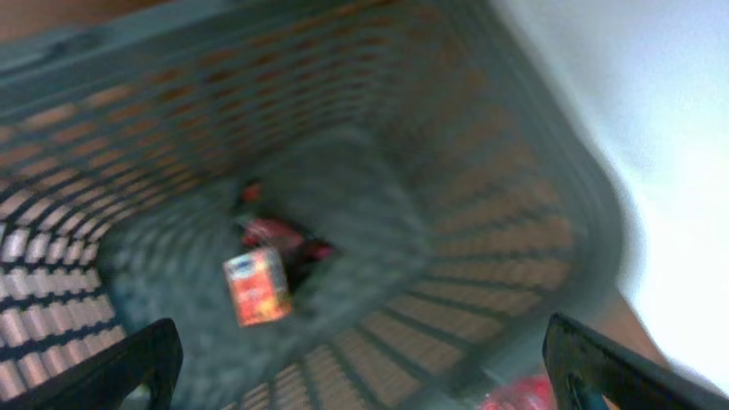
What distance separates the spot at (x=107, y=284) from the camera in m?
0.390
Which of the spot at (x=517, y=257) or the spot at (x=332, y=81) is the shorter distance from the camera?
spot at (x=517, y=257)
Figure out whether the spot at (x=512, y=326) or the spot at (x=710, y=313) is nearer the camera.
spot at (x=512, y=326)
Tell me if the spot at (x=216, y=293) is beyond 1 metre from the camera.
no
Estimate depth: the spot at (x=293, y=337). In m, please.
0.425
